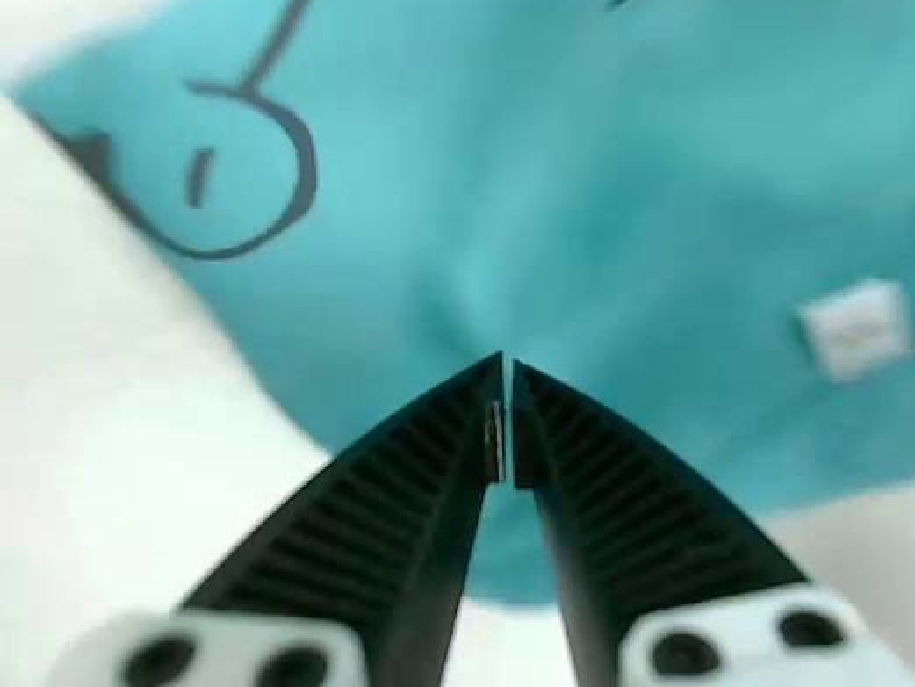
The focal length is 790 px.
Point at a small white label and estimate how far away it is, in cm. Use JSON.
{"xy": [856, 327], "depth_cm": 17.9}
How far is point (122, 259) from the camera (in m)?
0.172
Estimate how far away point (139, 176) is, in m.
0.167
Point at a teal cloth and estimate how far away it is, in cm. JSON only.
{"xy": [590, 185], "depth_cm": 17.1}
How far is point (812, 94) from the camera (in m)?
0.169
